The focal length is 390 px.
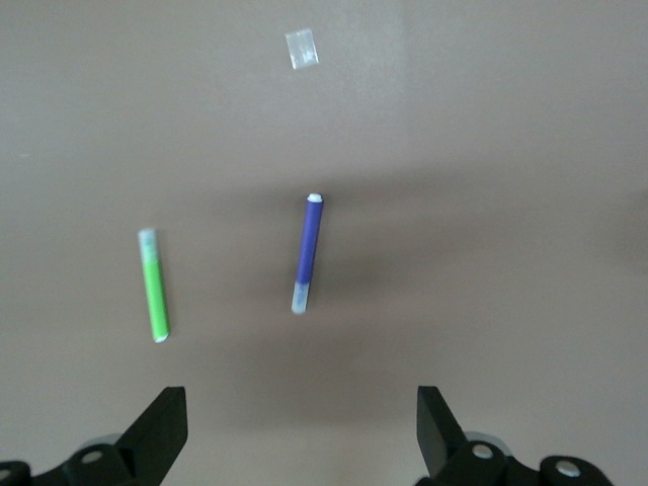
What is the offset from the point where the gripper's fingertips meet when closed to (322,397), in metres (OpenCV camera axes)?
(0.005, 0.119, 0.309)

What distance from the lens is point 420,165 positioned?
1.255 feet

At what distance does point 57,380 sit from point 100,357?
7.2cm

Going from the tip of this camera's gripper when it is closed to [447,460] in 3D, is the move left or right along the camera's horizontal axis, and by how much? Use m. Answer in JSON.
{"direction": "right", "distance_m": 0.045}

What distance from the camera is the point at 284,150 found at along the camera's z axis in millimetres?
385

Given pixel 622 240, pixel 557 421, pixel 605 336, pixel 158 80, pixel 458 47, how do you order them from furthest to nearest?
pixel 557 421, pixel 605 336, pixel 622 240, pixel 158 80, pixel 458 47

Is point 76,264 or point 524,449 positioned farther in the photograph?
point 524,449

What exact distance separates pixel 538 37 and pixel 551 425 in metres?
0.43

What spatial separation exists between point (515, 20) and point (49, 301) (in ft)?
1.85

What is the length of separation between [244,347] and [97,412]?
0.22 m

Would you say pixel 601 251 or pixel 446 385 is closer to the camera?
pixel 601 251

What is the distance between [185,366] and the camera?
0.47m

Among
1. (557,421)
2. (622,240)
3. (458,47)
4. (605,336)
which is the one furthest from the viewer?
(557,421)

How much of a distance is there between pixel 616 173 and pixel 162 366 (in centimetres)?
53.2

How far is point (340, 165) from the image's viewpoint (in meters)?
0.39

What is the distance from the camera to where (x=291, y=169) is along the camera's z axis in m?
0.39

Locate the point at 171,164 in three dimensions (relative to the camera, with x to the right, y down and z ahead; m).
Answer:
(-0.157, -0.084, 0.395)

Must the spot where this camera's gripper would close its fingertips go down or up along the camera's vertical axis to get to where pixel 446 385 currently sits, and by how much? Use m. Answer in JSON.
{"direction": "down", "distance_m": 0.099}

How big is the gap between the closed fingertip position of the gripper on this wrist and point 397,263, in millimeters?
268

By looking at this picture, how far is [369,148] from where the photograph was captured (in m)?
0.38

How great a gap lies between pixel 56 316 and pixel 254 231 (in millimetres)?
266

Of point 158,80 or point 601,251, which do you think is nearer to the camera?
point 158,80

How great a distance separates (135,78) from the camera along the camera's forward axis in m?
0.37

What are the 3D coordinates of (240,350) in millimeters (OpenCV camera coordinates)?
(-101, 121, 459)

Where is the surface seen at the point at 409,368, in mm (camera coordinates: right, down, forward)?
(95, 140, 454)

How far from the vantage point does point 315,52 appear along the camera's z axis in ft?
1.17

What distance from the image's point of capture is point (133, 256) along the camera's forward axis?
429 millimetres
